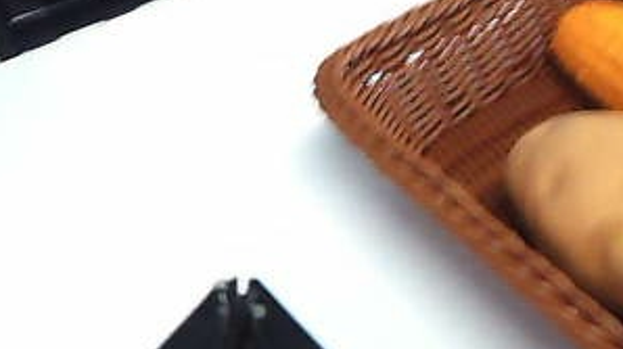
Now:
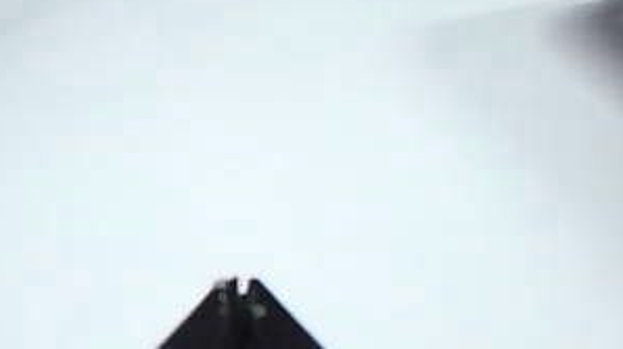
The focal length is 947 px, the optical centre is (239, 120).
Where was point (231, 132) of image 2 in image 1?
out of view
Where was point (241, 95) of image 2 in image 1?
[50, 303]
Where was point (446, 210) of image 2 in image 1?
out of view
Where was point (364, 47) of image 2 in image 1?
[147, 216]
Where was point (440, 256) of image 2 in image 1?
out of view
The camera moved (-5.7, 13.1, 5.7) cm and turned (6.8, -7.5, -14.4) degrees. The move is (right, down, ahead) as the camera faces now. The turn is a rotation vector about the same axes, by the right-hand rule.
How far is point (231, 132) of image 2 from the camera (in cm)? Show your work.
Match in image 1: out of view, so can't triangulate
Estimated depth ~ 36.4 cm
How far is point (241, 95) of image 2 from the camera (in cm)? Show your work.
Match in image 1: (50, 303)
Lens distortion: small
Corrected for the turn = (50, 303) rotated by (-6.8, 7.5, 14.4) degrees = (118, 378)
Disparity in y = 378 - 95 = 283 px
Pixels from centre = 378 - 120 = 258 px
Depth = (focal length * move down - pixels from centre * move ahead) / disparity = (947 * 13.1 - 258 * 5.7) / 283 = (12405.7 - 1470.6) / 283 = 10935.1 / 283 = 38.6 cm
